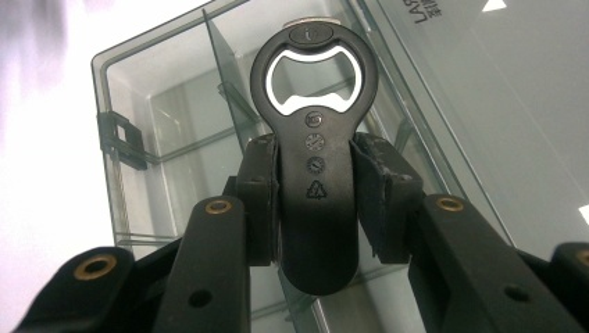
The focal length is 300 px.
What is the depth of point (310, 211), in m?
0.09
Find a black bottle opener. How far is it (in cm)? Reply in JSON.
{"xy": [313, 122], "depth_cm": 9.4}
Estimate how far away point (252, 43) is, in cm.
18.6
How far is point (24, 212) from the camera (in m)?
0.19
